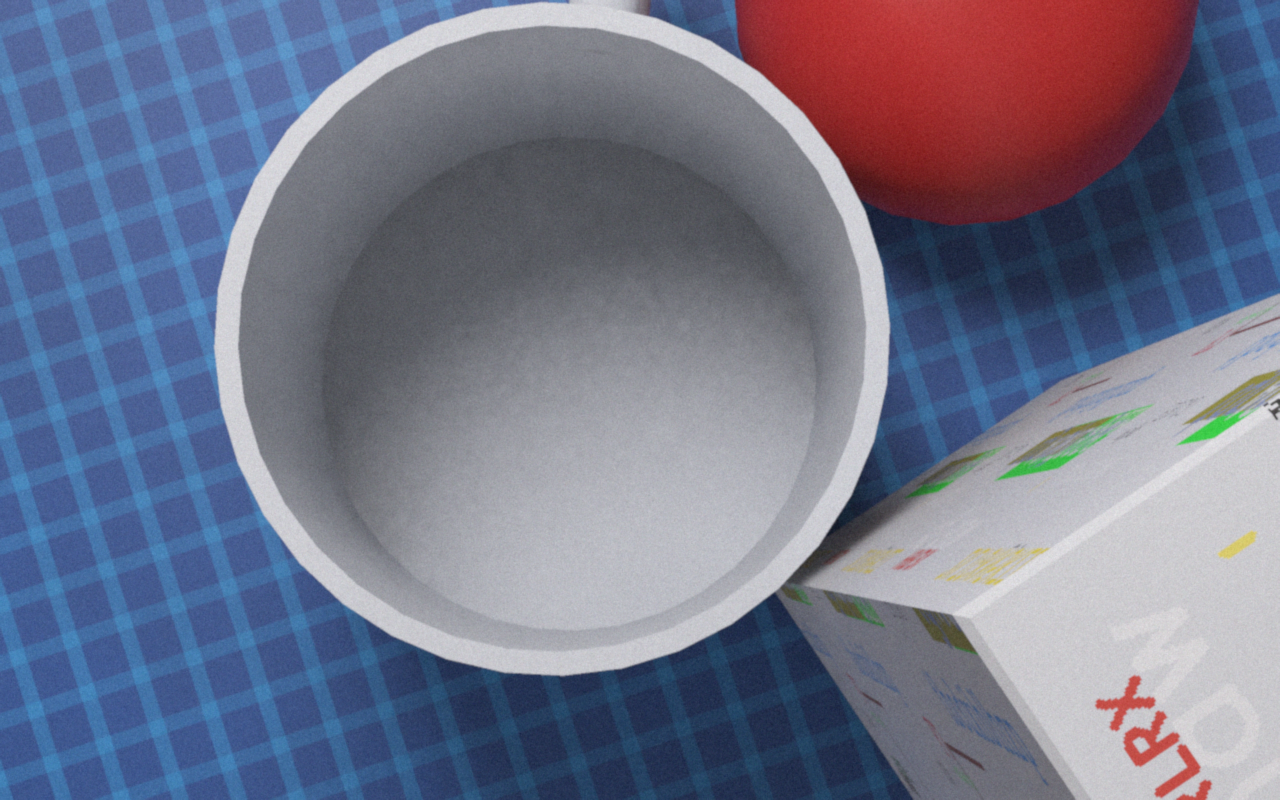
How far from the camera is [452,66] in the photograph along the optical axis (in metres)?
0.363

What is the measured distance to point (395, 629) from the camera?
34.3 cm

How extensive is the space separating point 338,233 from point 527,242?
4.1 centimetres

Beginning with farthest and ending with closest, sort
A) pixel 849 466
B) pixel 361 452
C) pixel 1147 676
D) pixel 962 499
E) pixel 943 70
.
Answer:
pixel 361 452, pixel 943 70, pixel 849 466, pixel 962 499, pixel 1147 676

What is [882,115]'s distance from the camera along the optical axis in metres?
0.390

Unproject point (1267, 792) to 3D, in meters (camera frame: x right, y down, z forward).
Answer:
(0.043, 0.027, 0.184)

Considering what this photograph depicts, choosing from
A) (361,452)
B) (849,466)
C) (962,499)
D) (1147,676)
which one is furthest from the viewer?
(361,452)

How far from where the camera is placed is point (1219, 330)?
29.9 cm

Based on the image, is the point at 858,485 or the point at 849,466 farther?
the point at 858,485

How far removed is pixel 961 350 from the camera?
1.454 feet

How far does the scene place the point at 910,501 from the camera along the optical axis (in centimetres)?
37.7

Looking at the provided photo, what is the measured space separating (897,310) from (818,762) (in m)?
0.075

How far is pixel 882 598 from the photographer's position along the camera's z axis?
239 mm

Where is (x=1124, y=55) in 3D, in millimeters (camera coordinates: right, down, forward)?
(70, -50, 388)

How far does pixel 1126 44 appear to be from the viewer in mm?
388

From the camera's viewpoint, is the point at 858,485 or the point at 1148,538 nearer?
the point at 1148,538

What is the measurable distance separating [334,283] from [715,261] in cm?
6.2

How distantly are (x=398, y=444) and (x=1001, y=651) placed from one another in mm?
262

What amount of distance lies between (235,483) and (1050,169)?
14.3 cm

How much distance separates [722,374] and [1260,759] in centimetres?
25.8

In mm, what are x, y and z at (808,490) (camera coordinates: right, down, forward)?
(24, 13, 388)

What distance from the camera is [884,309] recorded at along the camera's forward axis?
34.6 centimetres
